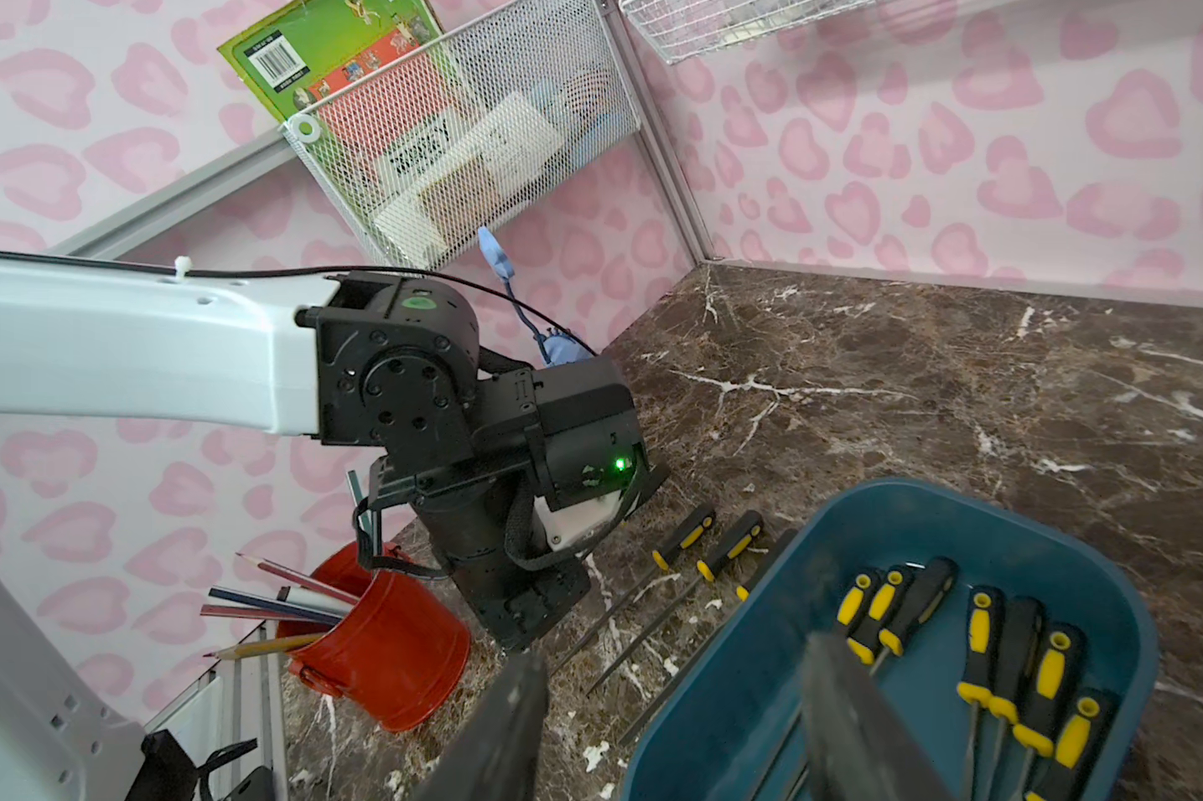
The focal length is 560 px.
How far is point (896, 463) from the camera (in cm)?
43.6
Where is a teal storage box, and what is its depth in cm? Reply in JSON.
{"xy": [895, 520], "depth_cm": 35.6}
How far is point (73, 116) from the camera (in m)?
0.504
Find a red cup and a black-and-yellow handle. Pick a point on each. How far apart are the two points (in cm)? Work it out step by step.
Red cup: pixel (387, 660), depth ≈ 42.7 cm
Black-and-yellow handle: pixel (700, 520), depth ≈ 45.9 cm
Offset across the image ≈ 25.7 cm
Depth offset = 45.9 - 42.7 = 3.2 cm
Total distance = sqrt(offset across the image^2 + depth offset^2) = sqrt(25.7^2 + 3.2^2) = 25.9 cm
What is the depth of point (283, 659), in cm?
59.8
